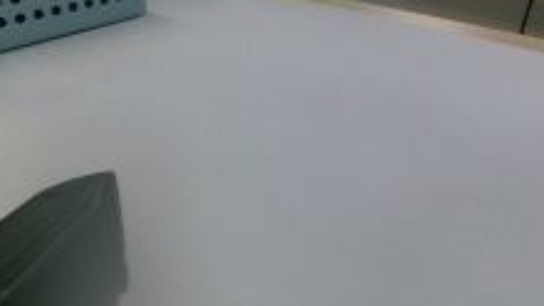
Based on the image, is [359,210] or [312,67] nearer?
[359,210]

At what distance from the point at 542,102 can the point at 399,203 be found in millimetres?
154

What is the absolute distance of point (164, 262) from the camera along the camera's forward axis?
0.740 feet

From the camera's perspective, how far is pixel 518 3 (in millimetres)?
1394

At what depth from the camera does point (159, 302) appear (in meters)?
0.21

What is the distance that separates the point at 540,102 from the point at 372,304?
21.3cm

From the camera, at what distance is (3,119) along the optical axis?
344 mm

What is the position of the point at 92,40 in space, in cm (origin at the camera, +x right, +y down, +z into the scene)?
(-14.7, -9.3, 46.4)

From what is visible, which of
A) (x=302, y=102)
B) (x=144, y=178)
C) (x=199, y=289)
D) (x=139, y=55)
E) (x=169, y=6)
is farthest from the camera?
(x=169, y=6)

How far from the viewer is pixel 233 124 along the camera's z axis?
1.074 feet

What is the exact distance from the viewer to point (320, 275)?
0.698ft

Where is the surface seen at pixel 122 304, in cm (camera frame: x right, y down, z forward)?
(-5.5, 5.7, 20.6)

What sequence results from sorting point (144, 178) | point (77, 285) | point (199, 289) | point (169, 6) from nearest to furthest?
point (77, 285), point (199, 289), point (144, 178), point (169, 6)

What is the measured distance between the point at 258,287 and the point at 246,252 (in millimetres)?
21

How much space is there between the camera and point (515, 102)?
335 mm

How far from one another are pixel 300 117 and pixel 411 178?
89 millimetres

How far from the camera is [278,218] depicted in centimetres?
24.6

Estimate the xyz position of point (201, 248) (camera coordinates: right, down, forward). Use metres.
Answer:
(-0.029, 0.040, 0.232)

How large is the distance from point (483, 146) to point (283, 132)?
0.376ft

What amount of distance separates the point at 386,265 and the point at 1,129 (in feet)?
0.80

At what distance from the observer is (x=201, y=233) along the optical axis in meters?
0.24

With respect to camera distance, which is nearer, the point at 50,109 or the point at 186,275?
the point at 186,275
